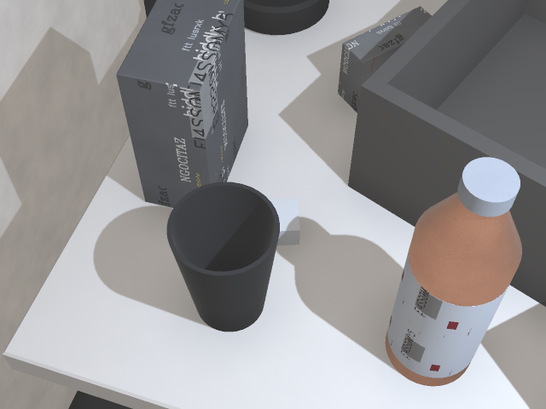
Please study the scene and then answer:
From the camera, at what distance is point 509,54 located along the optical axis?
740 millimetres

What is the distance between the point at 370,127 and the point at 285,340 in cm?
17.1

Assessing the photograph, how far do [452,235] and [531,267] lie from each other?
0.554ft

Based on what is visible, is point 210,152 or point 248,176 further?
point 248,176

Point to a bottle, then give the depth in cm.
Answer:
(455, 275), 43.2 cm

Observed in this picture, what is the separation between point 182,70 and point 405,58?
0.549 ft

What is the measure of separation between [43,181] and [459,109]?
50.7 cm

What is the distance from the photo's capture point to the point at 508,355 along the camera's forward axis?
1.840 ft

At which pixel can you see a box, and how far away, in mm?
(186, 95), 520 mm

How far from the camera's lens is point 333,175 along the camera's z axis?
2.160ft

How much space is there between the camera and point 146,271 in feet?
1.98

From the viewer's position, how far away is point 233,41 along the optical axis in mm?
572

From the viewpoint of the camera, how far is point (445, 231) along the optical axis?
427 mm

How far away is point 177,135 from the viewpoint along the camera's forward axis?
21.93 inches

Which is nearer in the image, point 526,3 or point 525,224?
point 525,224

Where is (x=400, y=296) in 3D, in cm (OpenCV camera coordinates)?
(8.3, 6.0, 49.9)

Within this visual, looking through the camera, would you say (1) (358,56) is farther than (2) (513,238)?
Yes

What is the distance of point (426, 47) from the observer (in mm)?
584

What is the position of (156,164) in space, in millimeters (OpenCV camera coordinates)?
(-90, -31, 594)
